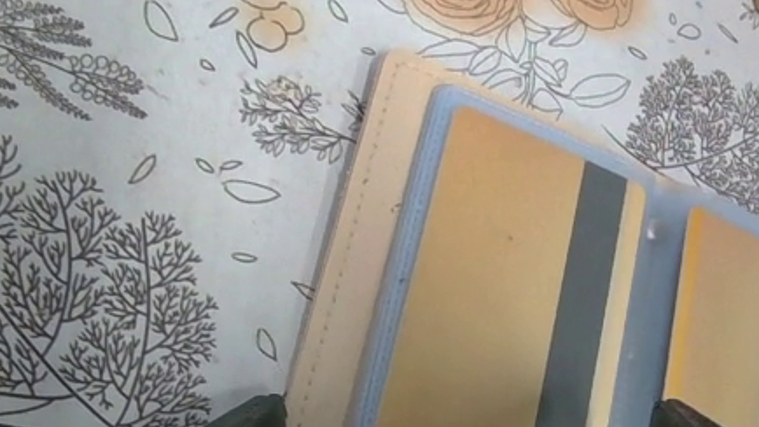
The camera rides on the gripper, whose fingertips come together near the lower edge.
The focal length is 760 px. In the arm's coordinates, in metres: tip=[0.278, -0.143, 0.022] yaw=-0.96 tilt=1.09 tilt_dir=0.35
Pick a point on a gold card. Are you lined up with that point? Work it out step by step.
Gold card: at (495, 401)
Where the gripper would land if lowered straight down: (444, 417)
Offset right in the picture ≈ 0.011 m
Offset up in the picture ≈ 0.004 m
Picture right, in the arm's axes = (cos(yaw), sin(yaw)) = (cos(-0.96), sin(-0.96)) = (0.574, -0.819)
Picture up, in the arm's axes = (-sin(yaw), cos(yaw)) = (0.819, 0.574)
Move = offset right × picture right + offset up × picture up = 0.011 × (0.574, -0.819) + 0.004 × (0.819, 0.574) = (0.010, -0.007) m
Goal = tip + move = (0.278, -0.143) + (0.010, -0.007) = (0.288, -0.150) m
Length of the move = √(0.010² + (-0.007)²) = 0.012 m
Lined up (within 0.02 m)? 0.012 < 0.02, so yes
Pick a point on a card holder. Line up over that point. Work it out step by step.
Card holder: at (593, 294)
Where the gripper would land if lowered straight down: (444, 417)
Offset right in the picture ≈ 0.038 m
Offset up in the picture ≈ 0.030 m
Picture right, in the arm's axes = (cos(yaw), sin(yaw)) = (cos(-0.96), sin(-0.96)) = (0.574, -0.819)
Picture up, in the arm's axes = (-sin(yaw), cos(yaw)) = (0.819, 0.574)
Move = offset right × picture right + offset up × picture up = 0.038 × (0.574, -0.819) + 0.030 × (0.819, 0.574) = (0.046, -0.014) m
Goal = tip + move = (0.278, -0.143) + (0.046, -0.014) = (0.324, -0.157) m
Length of the move = √(0.046² + (-0.014)²) = 0.048 m
Lined up to begin with (within 0.02 m)? 0.048 ≥ 0.02, so no
